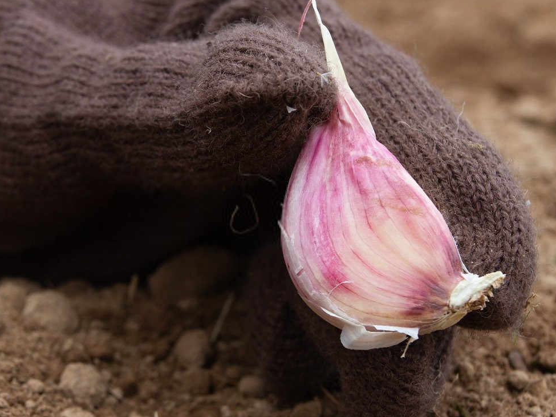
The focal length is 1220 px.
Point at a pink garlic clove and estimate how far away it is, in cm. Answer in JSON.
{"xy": [370, 235], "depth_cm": 21.6}
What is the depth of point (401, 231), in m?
0.22
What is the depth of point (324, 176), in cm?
22.3
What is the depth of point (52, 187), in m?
0.27
